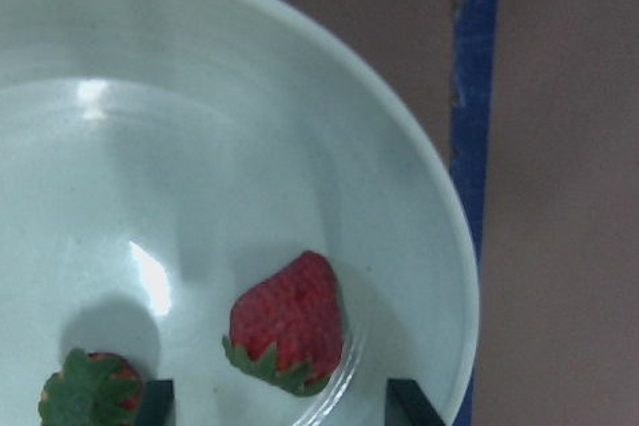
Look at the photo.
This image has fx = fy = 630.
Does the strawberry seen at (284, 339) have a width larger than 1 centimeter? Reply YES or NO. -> YES
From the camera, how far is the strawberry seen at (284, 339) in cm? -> 14.8 centimeters
